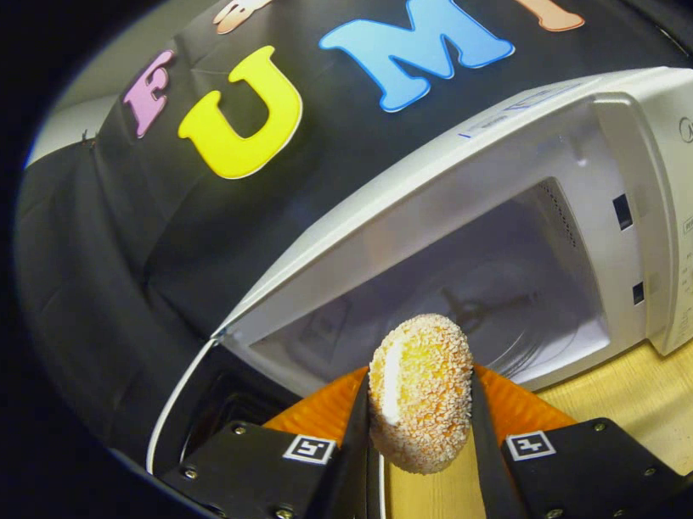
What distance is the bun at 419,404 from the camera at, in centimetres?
Roughly 9.7 cm.
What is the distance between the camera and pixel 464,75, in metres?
0.383 m or so.
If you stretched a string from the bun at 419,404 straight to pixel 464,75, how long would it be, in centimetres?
They're about 58.8 cm apart.
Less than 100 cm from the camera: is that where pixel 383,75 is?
yes
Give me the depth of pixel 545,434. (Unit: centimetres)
It's 5.0 cm away.
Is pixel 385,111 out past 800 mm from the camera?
no
